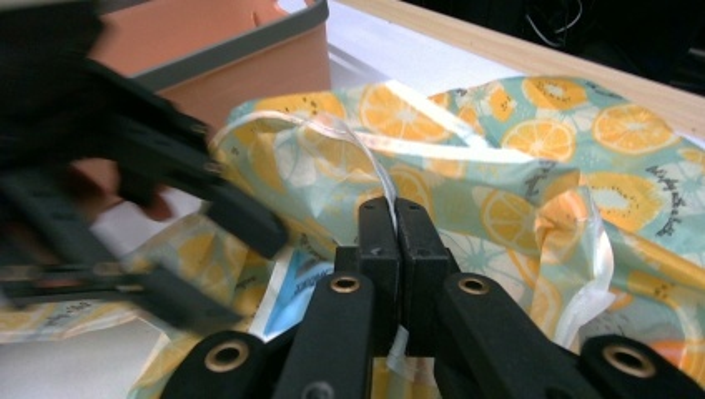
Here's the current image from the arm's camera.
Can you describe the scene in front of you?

A black gripper is holding part of a thin, shiny bag printed with fruit slices on a white surface. Another black gripper is blurred on the left, and a blue and white item is partly visible by the bag. Behind them is a pinkish-orange container with a grey rim.

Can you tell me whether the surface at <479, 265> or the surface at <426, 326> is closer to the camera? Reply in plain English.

The closer one is the surface at <426, 326>.

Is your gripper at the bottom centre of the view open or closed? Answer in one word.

Closed

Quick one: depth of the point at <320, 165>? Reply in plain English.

Maybe 15.2 centimeters.

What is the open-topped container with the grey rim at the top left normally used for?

It is normally used for holding or storing things.

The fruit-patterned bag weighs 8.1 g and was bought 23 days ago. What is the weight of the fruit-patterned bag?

8.1 g

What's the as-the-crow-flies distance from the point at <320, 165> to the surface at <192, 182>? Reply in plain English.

Around 5.8 centimeters, point to point.

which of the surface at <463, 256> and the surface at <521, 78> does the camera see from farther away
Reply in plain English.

The surface at <521, 78> is deeper.

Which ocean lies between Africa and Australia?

The Indian Ocean lies between Africa and Australia.

